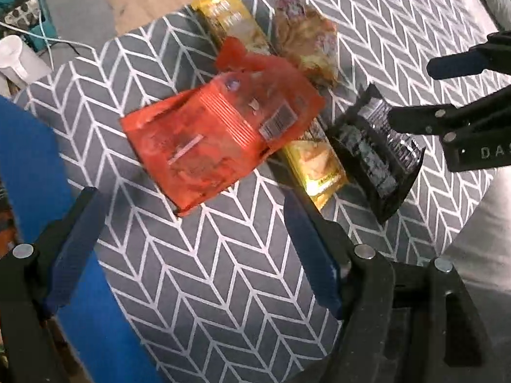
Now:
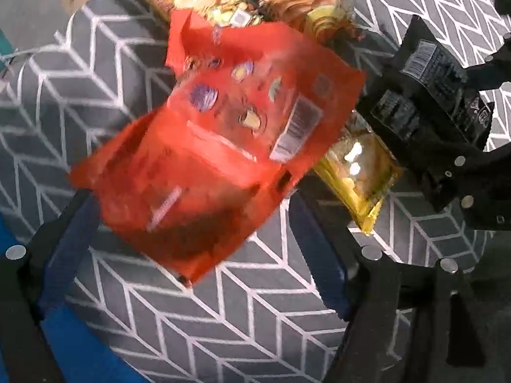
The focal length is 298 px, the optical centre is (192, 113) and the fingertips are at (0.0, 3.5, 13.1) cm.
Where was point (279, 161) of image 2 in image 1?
[264, 136]
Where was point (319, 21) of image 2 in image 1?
[307, 63]
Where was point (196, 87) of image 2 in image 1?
[229, 77]
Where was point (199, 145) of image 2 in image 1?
[221, 110]
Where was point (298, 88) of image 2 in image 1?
[285, 97]
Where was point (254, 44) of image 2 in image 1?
[266, 64]
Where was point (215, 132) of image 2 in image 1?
[232, 105]
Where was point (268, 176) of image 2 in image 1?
[255, 143]
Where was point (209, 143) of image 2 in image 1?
[228, 110]
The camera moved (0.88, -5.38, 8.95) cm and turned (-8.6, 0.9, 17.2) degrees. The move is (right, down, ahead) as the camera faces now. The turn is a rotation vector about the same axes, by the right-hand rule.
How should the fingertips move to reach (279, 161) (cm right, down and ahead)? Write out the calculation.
In image 1: (264, 136)
Lens distortion: small
With the camera's turn undone = (264, 136) rotated by (8.6, -0.9, -17.2) degrees = (256, 70)
Disparity in y = 70 - 161 = -91 px
Pixels from centre = 70 - 113 = -43 px
Depth = (focal length × move down - pixels from centre × move ahead) / disparity = (298 × (-5.38) - (-43) × 8.95) / (-91) = (-1603.24 - (-384.85)) / (-91) = -1218.39 / (-91) = 13.4 cm
Right of the camera ≈ 4.1 cm
Down from the camera ≈ 2.2 cm
Offset = (right, down, depth) - fingertips = (4.1, 2.2, 13.4) - (0.0, 3.5, 13.1) = (4.1, -1.3, 0.3) cm
Would the fingertips close on that exact spot? maybe
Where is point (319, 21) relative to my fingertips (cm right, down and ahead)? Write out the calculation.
In image 1: (307, 63)
Lens distortion: large, but it has little effect on this depth
With the camera's turn undone = (307, 63) rotated by (8.6, -0.9, -17.2) degrees = (279, -16)
Disparity in x = 279 - 319 = -40 px
Pixels from centre = 279 - 192 = 87 px
Depth = (focal length × move right - pixels from centre × move ahead) / disparity = (298 × 0.88 - 87 × 8.95) / (-40) = (262.24 - 778.65) / (-40) = -516.41 / (-40) = 12.9 cm
Right of the camera ≈ 6.1 cm
Down from the camera ≈ -4.4 cm
Offset = (right, down, depth) - fingertips = (6.1, -4.4, 12.9) - (0.0, 3.5, 13.1) = (6.1, -7.9, -0.2) cm
Would the fingertips close on that exact spot? no
